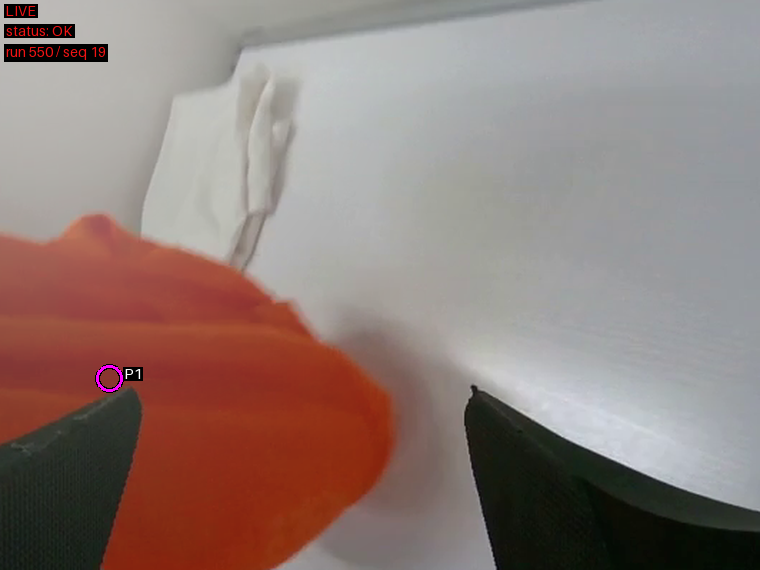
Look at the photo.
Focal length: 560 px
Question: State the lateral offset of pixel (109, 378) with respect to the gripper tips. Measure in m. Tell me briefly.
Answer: Just about 0.107 m left.

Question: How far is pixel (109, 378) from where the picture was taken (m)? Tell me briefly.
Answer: Close to 0.294 m.

